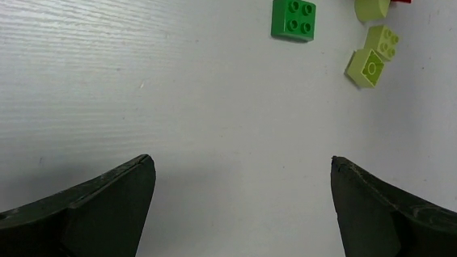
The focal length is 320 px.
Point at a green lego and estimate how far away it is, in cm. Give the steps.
Pixel: (294, 14)
Edge pixels: (271, 16), (314, 20)
Size in the image = √((314 - 271)² + (20 - 16)²) = 43 px
Actual size ≈ 4.1 cm
Distance from the camera = focal length · actual size / size in the image = 320 · 4.1 / 43 = 30.5 cm
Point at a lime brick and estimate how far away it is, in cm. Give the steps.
Pixel: (366, 67)
Edge pixels: (357, 84), (374, 50)
Size in the image = √((374 - 357)² + (84 - 50)²) = 38 px
Actual size ≈ 4.1 cm
Distance from the camera = focal length · actual size / size in the image = 320 · 4.1 / 38 = 34.5 cm
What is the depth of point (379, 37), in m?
0.356
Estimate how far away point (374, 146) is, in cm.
40.4
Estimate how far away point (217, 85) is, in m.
0.268
